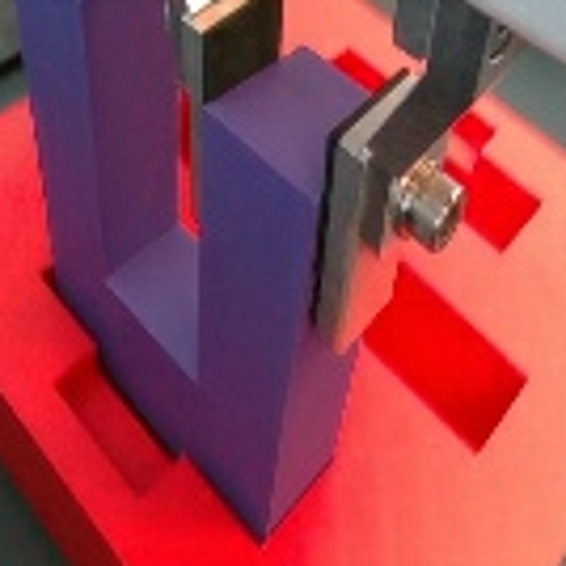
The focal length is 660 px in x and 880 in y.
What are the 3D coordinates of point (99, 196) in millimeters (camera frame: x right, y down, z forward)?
(-51, -18, 183)

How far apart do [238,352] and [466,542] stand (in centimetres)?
8.3

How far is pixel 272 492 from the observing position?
0.169 metres

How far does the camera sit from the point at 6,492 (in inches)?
9.11

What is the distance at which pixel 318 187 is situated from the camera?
12.5cm

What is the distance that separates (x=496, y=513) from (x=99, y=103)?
0.142 m

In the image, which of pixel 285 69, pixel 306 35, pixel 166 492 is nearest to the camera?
pixel 285 69

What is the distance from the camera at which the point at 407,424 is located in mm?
209

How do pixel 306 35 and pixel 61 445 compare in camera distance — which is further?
pixel 306 35

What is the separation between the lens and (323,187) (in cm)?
12.5

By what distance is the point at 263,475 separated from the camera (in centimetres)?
16.9

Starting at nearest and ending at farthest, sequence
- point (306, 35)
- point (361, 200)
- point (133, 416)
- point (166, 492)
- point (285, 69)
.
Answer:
point (361, 200) < point (285, 69) < point (166, 492) < point (133, 416) < point (306, 35)

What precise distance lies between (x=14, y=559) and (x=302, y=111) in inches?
6.28

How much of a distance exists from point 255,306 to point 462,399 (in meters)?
0.132

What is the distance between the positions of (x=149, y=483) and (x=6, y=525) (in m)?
0.062

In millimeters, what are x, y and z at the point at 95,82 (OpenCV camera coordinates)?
(-47, -37, 166)

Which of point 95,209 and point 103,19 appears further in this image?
point 95,209

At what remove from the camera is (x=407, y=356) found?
0.264m

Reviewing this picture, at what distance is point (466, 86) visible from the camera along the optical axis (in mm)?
107

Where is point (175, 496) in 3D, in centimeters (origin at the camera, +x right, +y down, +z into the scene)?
(-3.1, 4.6, 18.3)

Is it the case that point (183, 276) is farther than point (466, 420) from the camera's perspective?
No

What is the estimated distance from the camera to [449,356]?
0.248 m

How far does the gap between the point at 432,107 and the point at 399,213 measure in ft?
0.047
